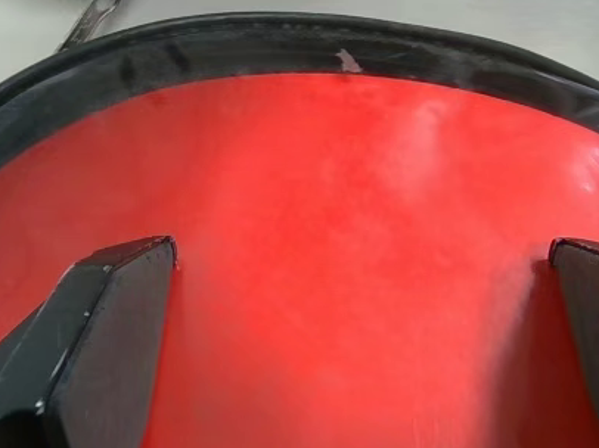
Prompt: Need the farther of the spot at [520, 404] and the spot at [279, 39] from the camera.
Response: The spot at [279, 39]

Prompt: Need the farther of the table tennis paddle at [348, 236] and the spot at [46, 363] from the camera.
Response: The table tennis paddle at [348, 236]

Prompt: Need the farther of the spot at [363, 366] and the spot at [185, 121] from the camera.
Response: The spot at [185, 121]

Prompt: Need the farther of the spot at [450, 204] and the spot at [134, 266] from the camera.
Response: The spot at [450, 204]

